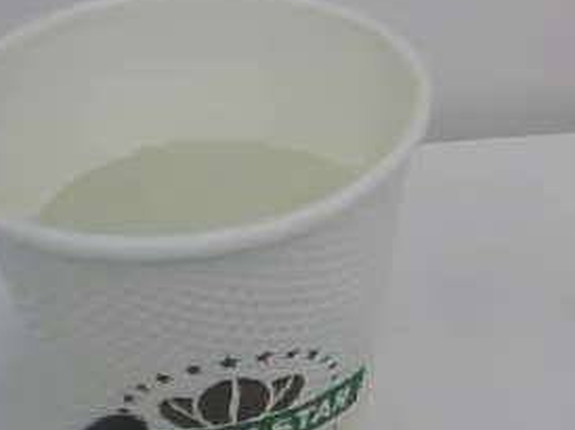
1. distance from the surface at (x=502, y=28) to the cup seen at (x=189, y=275)?
25.6 centimetres
2. distance from the surface at (x=450, y=105) to the surface at (x=477, y=382)?
14.6 centimetres
3. distance from the surface at (x=215, y=82) to the surface at (x=196, y=61)?
0.6 centimetres
4. distance from the surface at (x=471, y=361) to the surface at (x=280, y=61)?
11.9 centimetres
5. distance from camera to the cup seen at (x=189, y=275)?
16.2 centimetres
6. Depth reading at the surface at (x=471, y=361)?
29.8 centimetres
7. Camera distance of the surface at (x=280, y=61)?
22.5 centimetres
8. Does the surface at (x=196, y=61) fall at a range of less than 18 centimetres from the camera?
No
